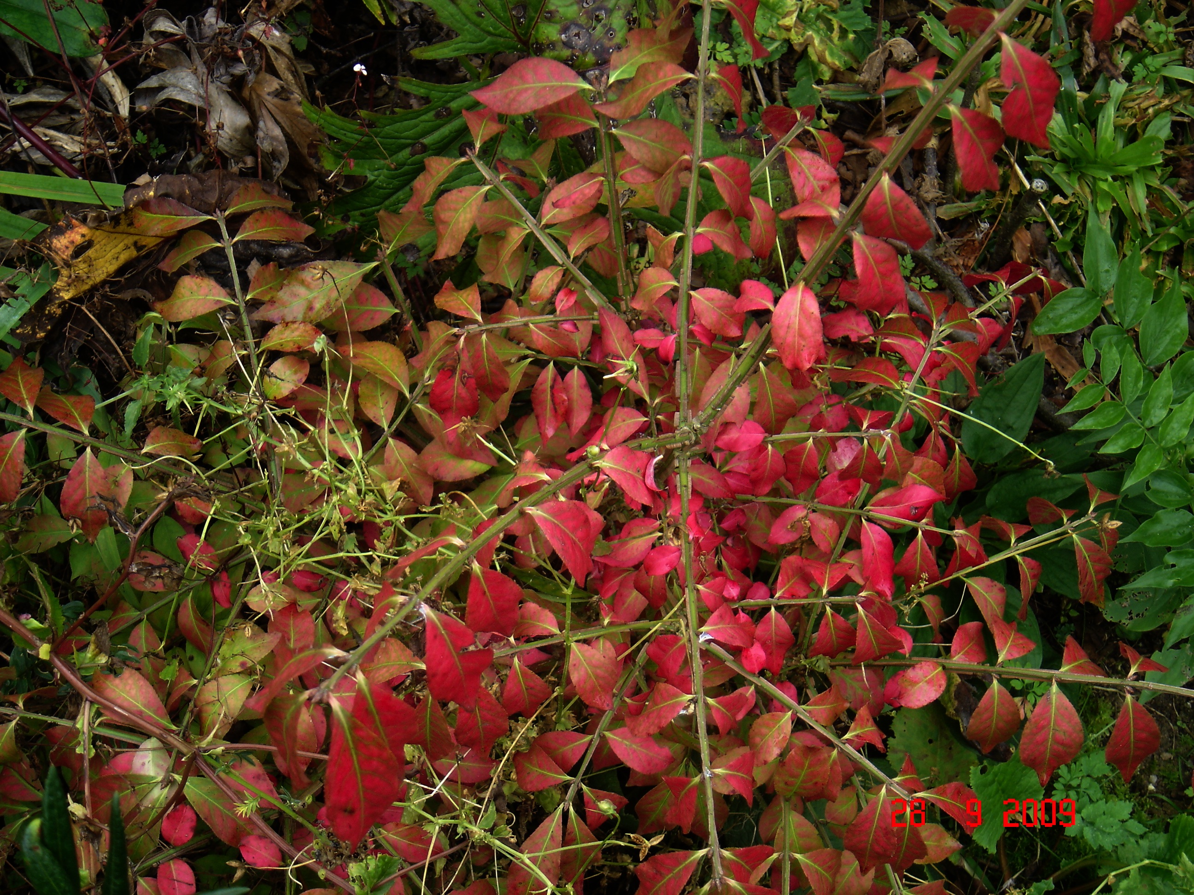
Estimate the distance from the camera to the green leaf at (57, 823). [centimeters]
44.3
